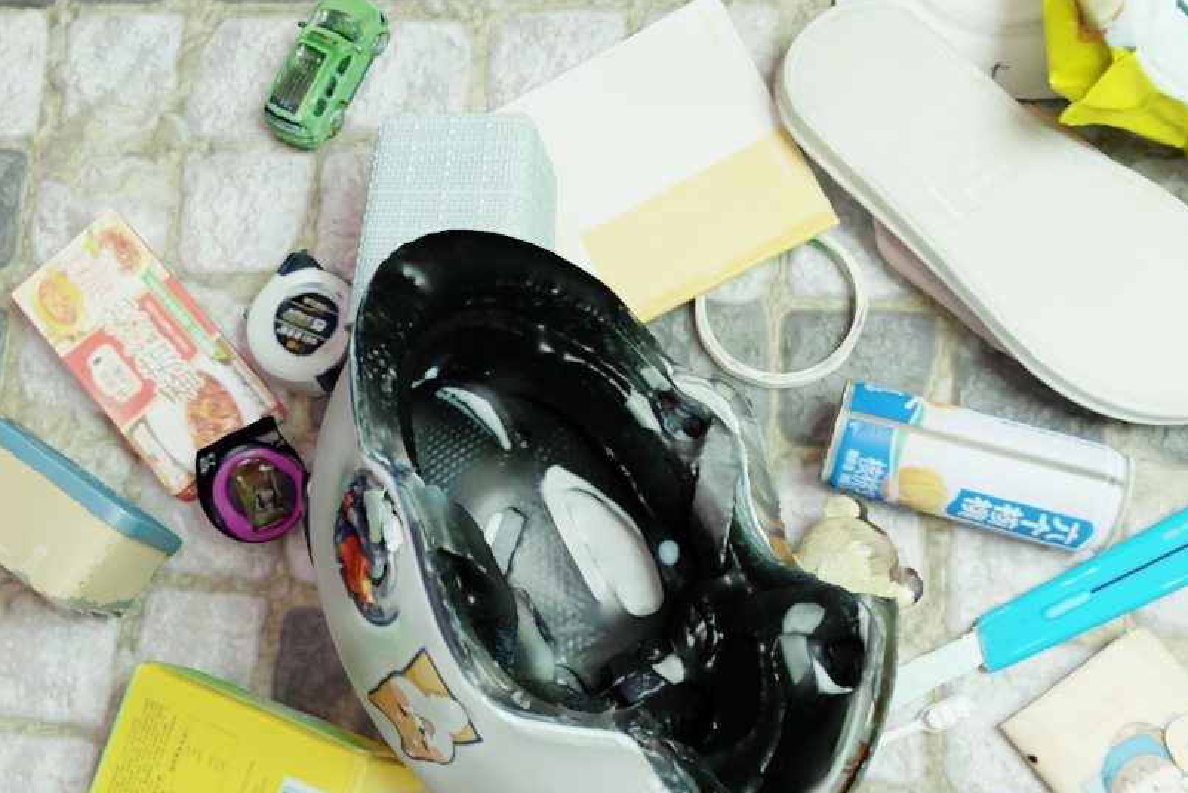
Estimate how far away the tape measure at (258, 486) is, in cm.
69.6
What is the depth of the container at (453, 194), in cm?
67.6
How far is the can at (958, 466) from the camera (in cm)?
64.9
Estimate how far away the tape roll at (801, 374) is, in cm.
69.6
